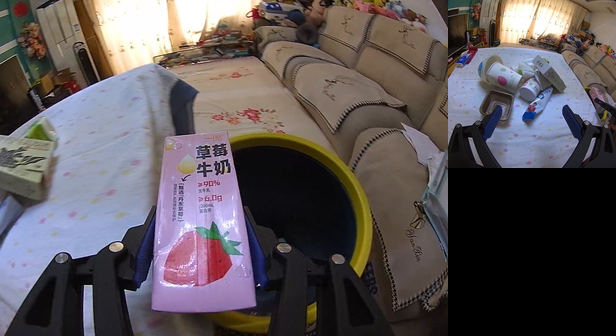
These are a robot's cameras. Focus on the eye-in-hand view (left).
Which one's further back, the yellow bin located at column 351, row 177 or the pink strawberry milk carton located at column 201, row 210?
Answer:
The yellow bin.
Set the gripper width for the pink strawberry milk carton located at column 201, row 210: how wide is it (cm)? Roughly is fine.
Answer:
5 centimetres.
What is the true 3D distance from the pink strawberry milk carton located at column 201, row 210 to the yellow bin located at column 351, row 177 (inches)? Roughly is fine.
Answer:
8 inches.
